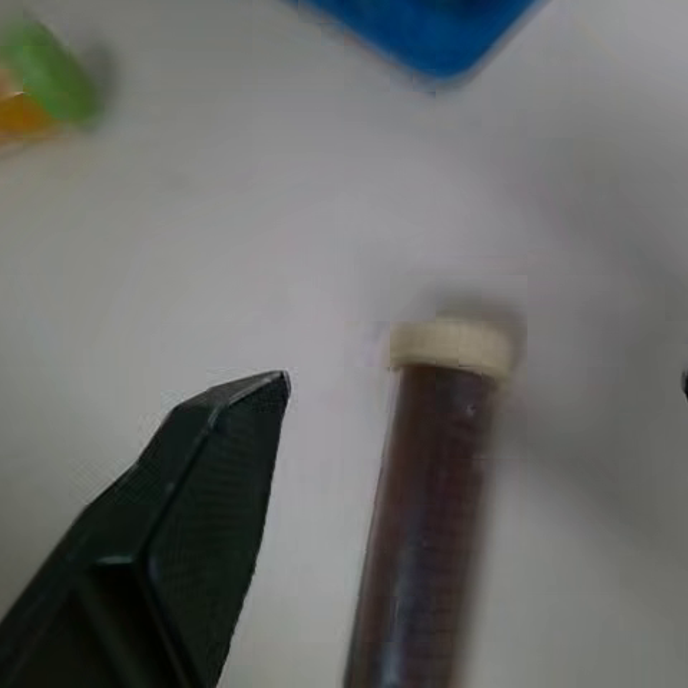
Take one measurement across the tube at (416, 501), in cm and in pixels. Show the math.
Actual span ~ 3.0 cm
Edge pixels: (374, 496), (482, 511)
Span in pixels = sqrt((482 - 374)**2 + (511 - 496)**2) = 109 px
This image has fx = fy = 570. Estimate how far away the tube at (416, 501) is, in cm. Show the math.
Depth = focal length * actual span / span in pixels = 570 * 3.0 / 109 = 15.7 cm
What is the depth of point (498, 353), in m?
0.161
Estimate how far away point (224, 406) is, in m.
0.075
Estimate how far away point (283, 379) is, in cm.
10.1
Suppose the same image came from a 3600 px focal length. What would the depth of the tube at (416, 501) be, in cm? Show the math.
Depth = focal length * actual span / span in pixels = 3600 * 3.0 / 109 = 99.1 cm
